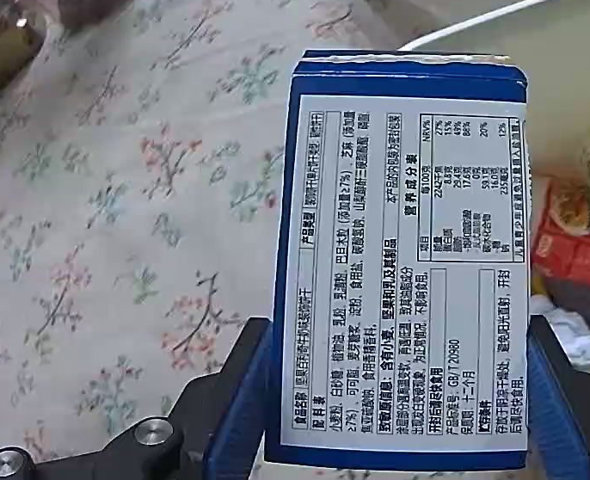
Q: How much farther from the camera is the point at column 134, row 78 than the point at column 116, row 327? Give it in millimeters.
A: 74
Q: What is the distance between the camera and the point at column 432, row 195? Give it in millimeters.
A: 111
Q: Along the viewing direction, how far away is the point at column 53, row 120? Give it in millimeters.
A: 406
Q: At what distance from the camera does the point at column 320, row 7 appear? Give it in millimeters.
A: 335
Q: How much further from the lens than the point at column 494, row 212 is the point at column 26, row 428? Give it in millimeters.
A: 206
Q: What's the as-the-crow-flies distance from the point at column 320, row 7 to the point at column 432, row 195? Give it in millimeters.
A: 269
